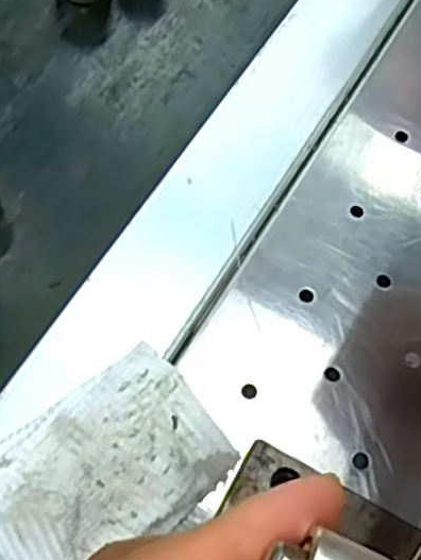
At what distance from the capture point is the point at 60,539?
199mm

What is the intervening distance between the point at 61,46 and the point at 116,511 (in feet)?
0.61

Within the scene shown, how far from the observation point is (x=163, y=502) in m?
0.21

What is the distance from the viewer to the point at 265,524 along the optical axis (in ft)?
0.45

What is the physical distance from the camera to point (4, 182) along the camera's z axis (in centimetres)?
26.6

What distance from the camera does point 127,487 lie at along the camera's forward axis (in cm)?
21.5

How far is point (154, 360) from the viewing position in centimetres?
22.9

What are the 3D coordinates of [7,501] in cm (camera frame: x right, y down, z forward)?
(-5.5, 6.0, 19.9)

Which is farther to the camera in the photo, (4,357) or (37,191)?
(37,191)

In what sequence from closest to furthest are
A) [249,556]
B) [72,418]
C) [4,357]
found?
[249,556] → [72,418] → [4,357]

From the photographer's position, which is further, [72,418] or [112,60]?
[112,60]

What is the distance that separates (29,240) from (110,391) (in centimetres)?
6.8

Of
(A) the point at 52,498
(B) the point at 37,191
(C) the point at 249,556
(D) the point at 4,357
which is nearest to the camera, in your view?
(C) the point at 249,556

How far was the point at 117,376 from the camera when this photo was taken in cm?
22.6

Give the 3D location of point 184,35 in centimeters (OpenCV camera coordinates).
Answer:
(-1.1, -10.0, 30.2)

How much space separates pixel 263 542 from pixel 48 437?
0.10 meters

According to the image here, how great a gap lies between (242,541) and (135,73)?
20.7cm

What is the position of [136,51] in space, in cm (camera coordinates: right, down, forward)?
(-3.0, -9.2, 29.7)

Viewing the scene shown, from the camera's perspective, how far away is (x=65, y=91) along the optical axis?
0.939 ft

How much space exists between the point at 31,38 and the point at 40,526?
7.57 inches

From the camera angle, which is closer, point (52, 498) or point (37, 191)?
point (52, 498)

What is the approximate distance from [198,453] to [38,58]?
174 millimetres

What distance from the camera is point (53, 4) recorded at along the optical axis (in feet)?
1.00
